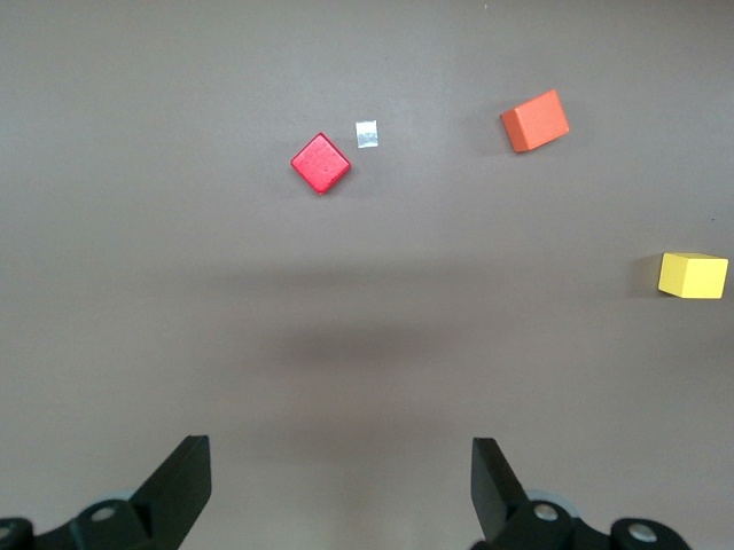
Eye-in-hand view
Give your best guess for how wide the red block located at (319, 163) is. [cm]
I'd put it at 5.1 cm.
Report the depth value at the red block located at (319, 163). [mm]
It's 493 mm away.
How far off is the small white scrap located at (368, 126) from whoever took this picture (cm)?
Roughly 52.4 cm.
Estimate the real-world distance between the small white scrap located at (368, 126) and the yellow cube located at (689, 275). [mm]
That's roughly 427 mm.
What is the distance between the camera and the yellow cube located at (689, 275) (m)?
Roughly 0.534 m.
